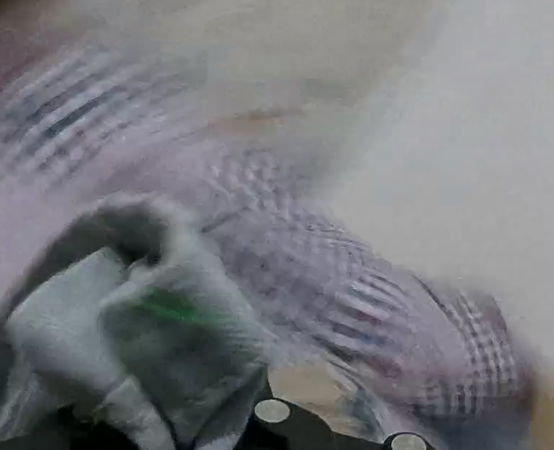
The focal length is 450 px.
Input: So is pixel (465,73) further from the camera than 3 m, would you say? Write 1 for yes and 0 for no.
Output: 0
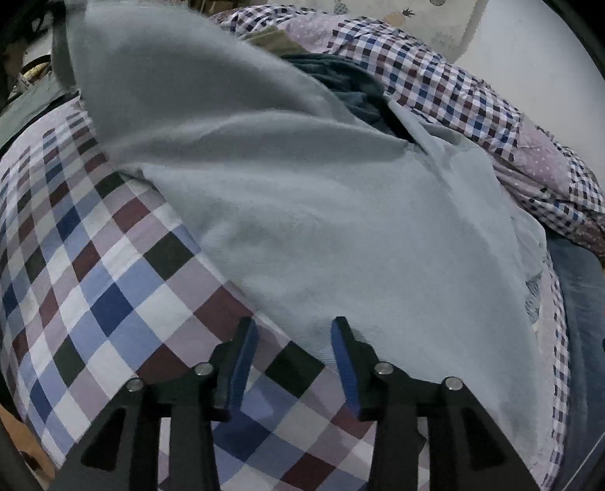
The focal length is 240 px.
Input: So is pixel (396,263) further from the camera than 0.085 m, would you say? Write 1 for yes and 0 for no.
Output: 1
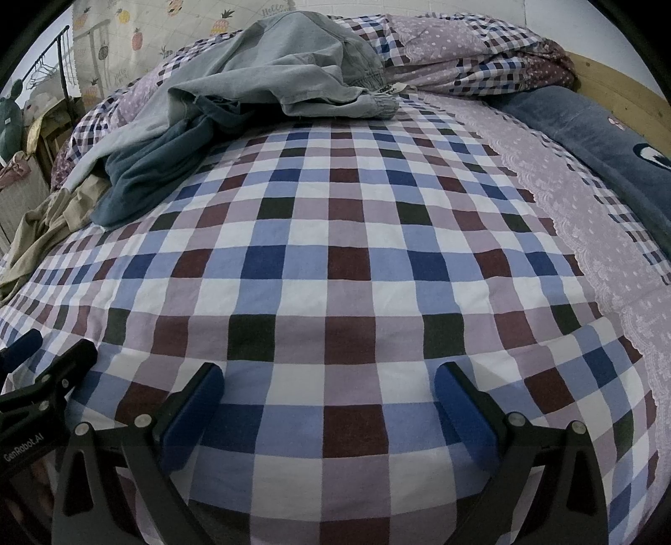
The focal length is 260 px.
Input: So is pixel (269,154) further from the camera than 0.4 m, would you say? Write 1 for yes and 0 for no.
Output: 0
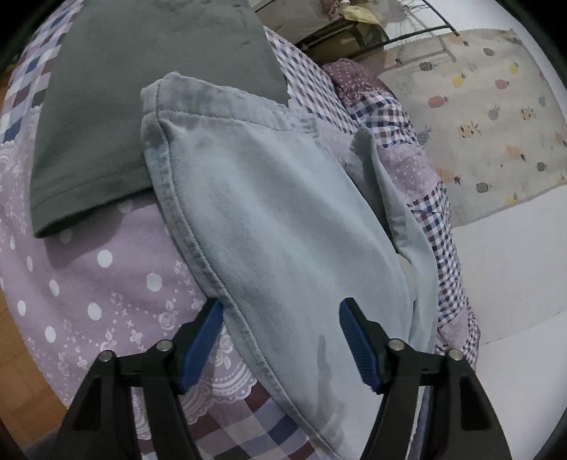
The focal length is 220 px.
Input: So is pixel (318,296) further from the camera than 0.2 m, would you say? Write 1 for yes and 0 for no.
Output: 0
